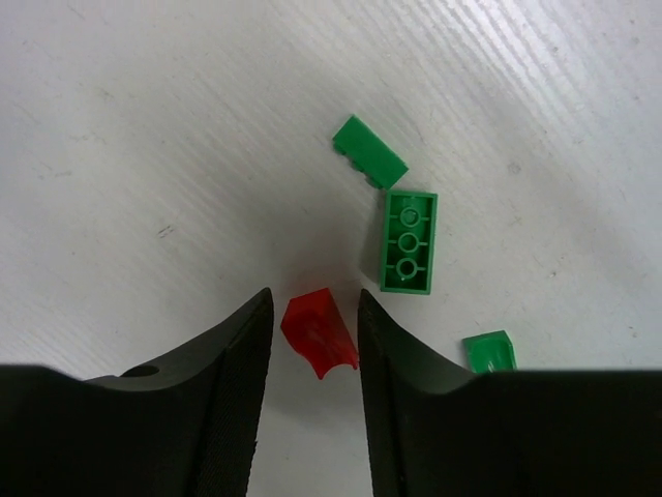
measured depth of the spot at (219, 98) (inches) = 5.1
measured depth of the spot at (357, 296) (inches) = 5.9
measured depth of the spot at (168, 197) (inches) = 5.6
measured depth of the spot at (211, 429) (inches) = 2.8
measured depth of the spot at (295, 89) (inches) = 4.9
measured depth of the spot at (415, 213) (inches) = 5.0
